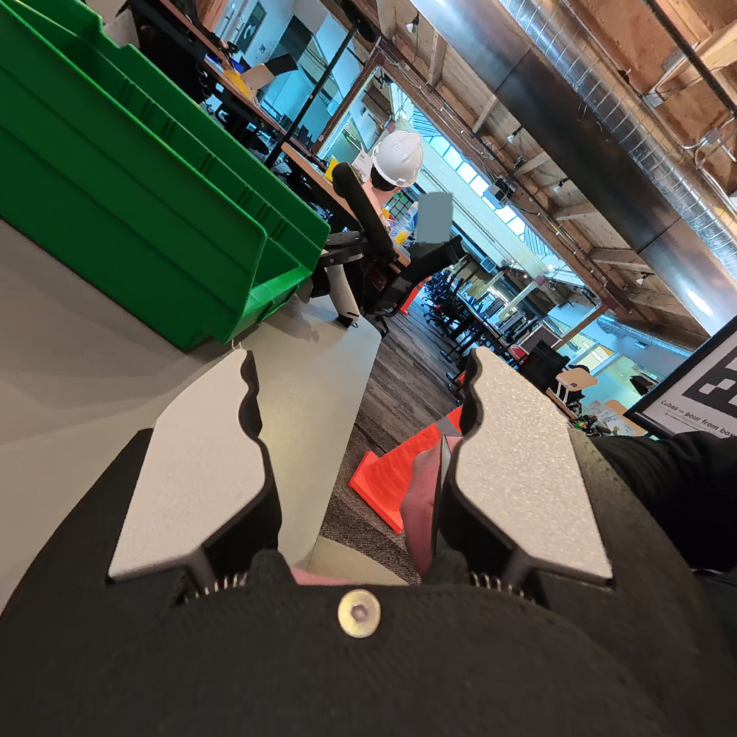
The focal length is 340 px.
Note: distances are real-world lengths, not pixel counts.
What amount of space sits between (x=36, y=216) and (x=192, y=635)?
25.9 cm

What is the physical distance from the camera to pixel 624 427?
2.74 m

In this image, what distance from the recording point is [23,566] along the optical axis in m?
0.11

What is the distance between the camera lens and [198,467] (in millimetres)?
75

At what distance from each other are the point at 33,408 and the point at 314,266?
290 millimetres

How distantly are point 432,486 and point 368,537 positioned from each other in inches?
47.51

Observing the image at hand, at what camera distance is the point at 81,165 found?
0.596ft

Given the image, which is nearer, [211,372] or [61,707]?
[61,707]

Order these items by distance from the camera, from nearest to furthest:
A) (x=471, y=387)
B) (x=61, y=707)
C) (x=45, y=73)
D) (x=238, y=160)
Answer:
(x=61, y=707)
(x=471, y=387)
(x=45, y=73)
(x=238, y=160)

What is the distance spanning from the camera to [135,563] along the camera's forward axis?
0.06m

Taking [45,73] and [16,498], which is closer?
[16,498]

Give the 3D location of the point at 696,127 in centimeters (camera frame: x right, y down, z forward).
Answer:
(298.6, -219.2, 322.8)

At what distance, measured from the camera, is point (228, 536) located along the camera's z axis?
63 mm

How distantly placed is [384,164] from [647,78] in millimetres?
3485

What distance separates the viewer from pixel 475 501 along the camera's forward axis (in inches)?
2.71

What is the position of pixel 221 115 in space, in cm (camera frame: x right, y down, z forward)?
(-155.2, -267.9, 367.2)

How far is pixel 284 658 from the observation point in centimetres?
4.4

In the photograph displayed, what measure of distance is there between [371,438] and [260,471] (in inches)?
70.66

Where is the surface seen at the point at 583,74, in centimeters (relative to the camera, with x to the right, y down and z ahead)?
(176.4, -240.5, 290.0)

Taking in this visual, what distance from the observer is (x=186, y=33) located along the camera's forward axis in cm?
222.1

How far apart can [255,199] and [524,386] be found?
1.179 feet

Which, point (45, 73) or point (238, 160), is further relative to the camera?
point (238, 160)

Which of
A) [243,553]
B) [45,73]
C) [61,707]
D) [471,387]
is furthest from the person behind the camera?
[45,73]
